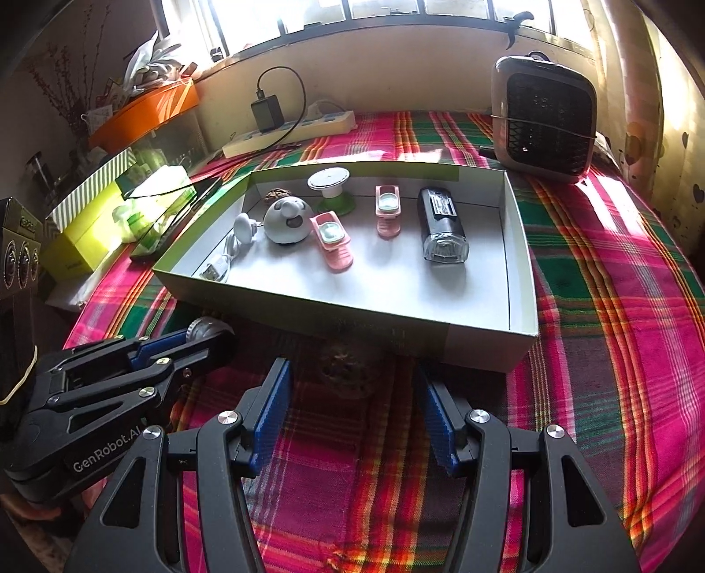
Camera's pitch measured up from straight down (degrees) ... 43°
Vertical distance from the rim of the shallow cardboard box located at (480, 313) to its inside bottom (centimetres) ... 4cm
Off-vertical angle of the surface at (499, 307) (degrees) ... 87°
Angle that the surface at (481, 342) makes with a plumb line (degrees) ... 0°
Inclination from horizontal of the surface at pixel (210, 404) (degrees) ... 0°
